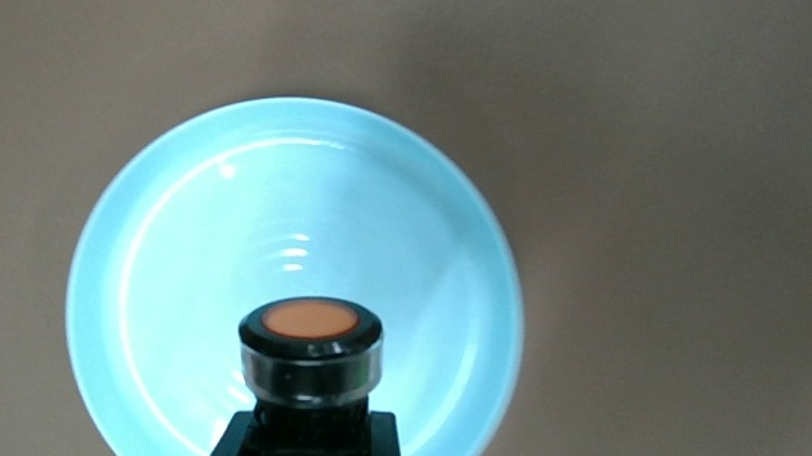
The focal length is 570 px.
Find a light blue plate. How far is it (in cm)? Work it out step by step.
Pixel: (265, 200)
Edge pixels: (67, 292), (517, 285)
Apparent size = sqrt((517 - 67)^2 + (292 - 285)^2) = 450 px
Physical size ≈ 18.4 cm
Depth = focal length * physical size / apparent size = 570 * 18.4 / 450 = 23.3 cm
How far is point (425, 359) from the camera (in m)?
0.246
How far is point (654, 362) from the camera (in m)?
0.251
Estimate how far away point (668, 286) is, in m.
0.247
